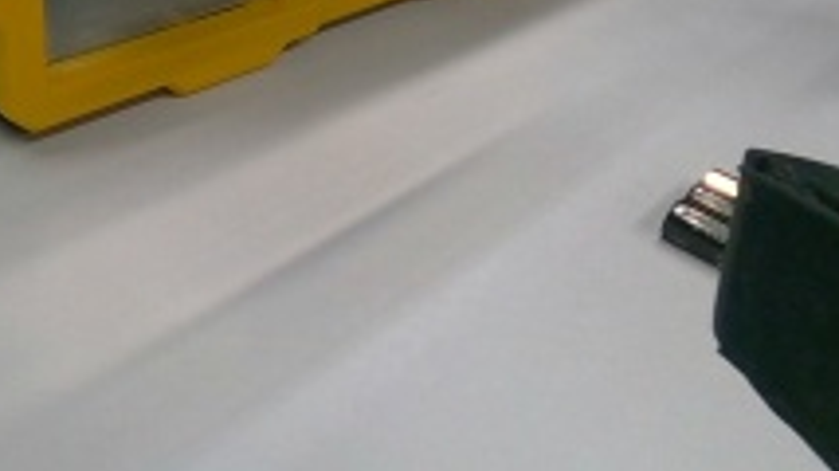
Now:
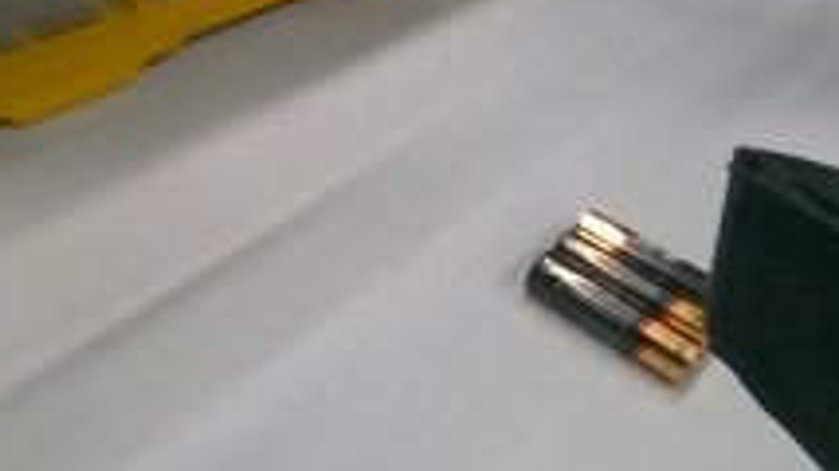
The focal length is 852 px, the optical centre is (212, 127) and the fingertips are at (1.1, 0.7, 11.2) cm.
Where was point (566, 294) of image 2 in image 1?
[705, 236]
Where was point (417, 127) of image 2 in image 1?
[537, 105]
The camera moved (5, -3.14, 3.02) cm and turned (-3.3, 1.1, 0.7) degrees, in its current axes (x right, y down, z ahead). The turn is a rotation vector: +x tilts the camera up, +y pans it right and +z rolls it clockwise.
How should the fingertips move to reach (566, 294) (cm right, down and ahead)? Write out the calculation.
Match in image 1: (705, 236)
Lens distortion: small
Without the rotation = (705, 236) rotated by (3.3, -1.1, -0.7) degrees = (682, 180)
Disparity in x = 682 − 566 = 116 px
Pixels from centre = 682 − 212 = 470 px
Depth = (focal length × move right − pixels from centre × move ahead) ÷ disparity = (852 × 5 − 470 × 3.02) ÷ 116 = (4260 − 1419.4) ÷ 116 = 2840.6 ÷ 116 = 24.5 cm
Right of the camera = (x − centre x) × depth ÷ focal length = (566 − 212) × 24.5 ÷ 852 = 10.2 cm
Down from the camera = (y − centre y) × depth ÷ focal length = (294 − 127) × 24.5 ÷ 852 = 4.8 cm
Offset = (right, down, depth) − fingertips = (10.2, 4.8, 24.5) − (1.1, 0.7, 11.2) = (9.1, 4.1, 13.3) cm
Between the fingers? no
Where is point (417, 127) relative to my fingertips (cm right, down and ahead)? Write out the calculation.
Match in image 1: (537, 105)
Lens distortion: small
Without the rotation = (537, 105) rotated by (3.3, -1.1, -0.7) degrees = (519, 52)
Disparity in x = 519 − 417 = 102 px
Pixels from centre = 519 − 212 = 307 px
Depth = (focal length × move right − pixels from centre × move ahead) ÷ disparity = (852 × 5 − 307 × 3.02) ÷ 102 = (4260 − 927.14) ÷ 102 = 3332.86 ÷ 102 = 32.7 cm
Right of the camera = (x − centre x) × depth ÷ focal length = (417 − 212) × 32.7 ÷ 852 = 7.9 cm
Down from the camera = (y − centre y) × depth ÷ focal length = (127 − 127) × 32.7 ÷ 852 = 0.0 cm
Offset = (right, down, depth) − fingertips = (7.9, 0.0, 32.7) − (1.1, 0.7, 11.2) = (6.8, -0.7, 21.5) cm
Between the fingers? no
